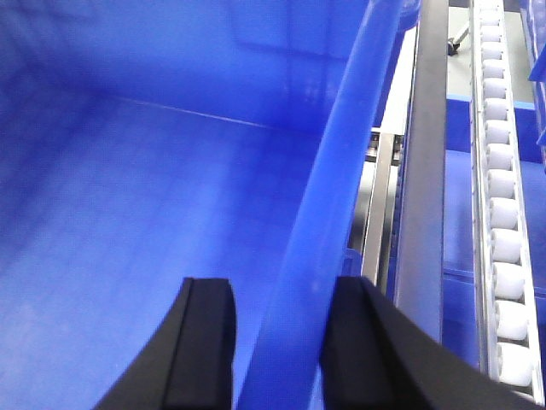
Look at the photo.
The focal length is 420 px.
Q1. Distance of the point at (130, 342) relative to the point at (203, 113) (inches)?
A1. 7.0

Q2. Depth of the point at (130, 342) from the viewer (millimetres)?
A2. 255

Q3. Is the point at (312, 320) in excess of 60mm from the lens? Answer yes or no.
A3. yes

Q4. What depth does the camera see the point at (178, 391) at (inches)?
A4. 2.8

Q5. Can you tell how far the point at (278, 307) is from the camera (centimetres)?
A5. 10.7

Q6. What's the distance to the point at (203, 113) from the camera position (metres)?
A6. 0.338

